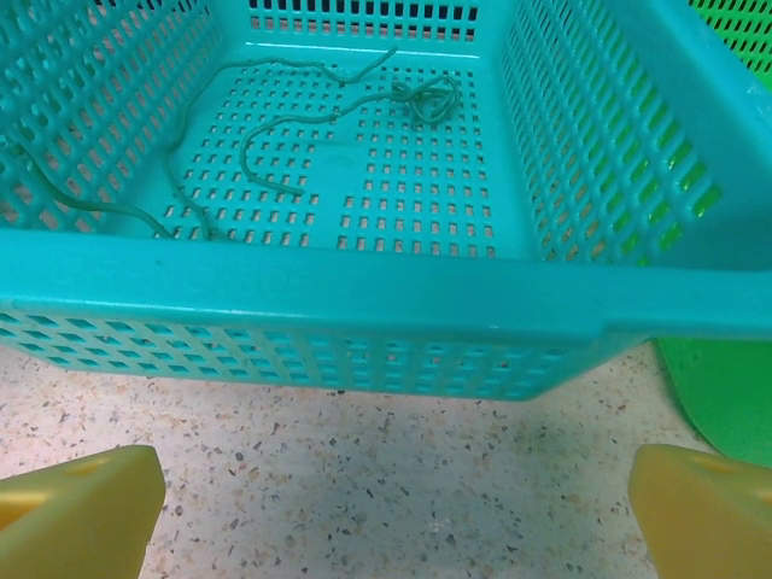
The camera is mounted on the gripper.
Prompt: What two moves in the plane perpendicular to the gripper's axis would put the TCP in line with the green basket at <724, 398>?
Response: Right: 11.0 centimeters, down: 2.8 centimeters

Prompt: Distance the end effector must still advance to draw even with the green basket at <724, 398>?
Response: 5.7 centimeters

